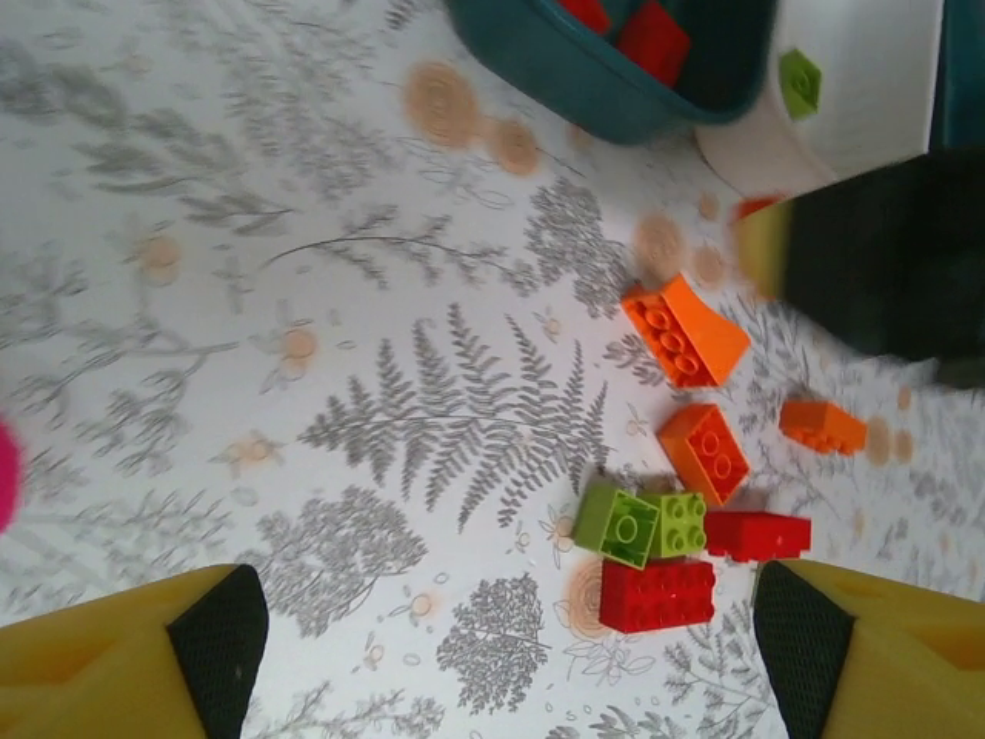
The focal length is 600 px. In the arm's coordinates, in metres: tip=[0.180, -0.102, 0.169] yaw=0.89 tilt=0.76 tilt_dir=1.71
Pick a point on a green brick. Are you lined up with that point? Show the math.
Green brick: at (617, 522)
Going straight down, the gripper lands at: (279, 492)
Error right in the image ≈ 0.152 m
Error up in the image ≈ -0.024 m
Image right, in the arm's axes = (cos(yaw), sin(yaw)) = (cos(0.89), sin(0.89)) = (0.629, 0.777)
Image up, in the arm's axes = (-sin(yaw), cos(yaw)) = (-0.777, 0.629)
Move = error right · image right + error up · image up = 0.152 · (0.629, 0.777) + (-0.024) · (-0.777, 0.629) = (0.114, 0.103) m
Target = tip + move = (0.180, -0.102) + (0.114, 0.103) = (0.294, 0.001) m
Length of the move = √(0.114² + 0.103²) = 0.154 m
Lined up (within 0.02 m)? 0.154 ≥ 0.02, so no
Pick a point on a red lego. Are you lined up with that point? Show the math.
Red lego: at (668, 593)
Going straight down, the gripper lands at: (279, 492)
Error right in the image ≈ 0.187 m
Error up in the image ≈ -0.064 m
Image right, in the arm's axes = (cos(yaw), sin(yaw)) = (cos(0.89), sin(0.89)) = (0.629, 0.777)
Image up, in the arm's axes = (-sin(yaw), cos(yaw)) = (-0.777, 0.629)
Move = error right · image right + error up · image up = 0.187 · (0.629, 0.777) + (-0.064) · (-0.777, 0.629) = (0.167, 0.105) m
Target = tip + move = (0.180, -0.102) + (0.167, 0.105) = (0.347, 0.003) m
Length of the move = √(0.167² + 0.105²) = 0.197 m
Lined up (within 0.02 m)? 0.197 ≥ 0.02, so no
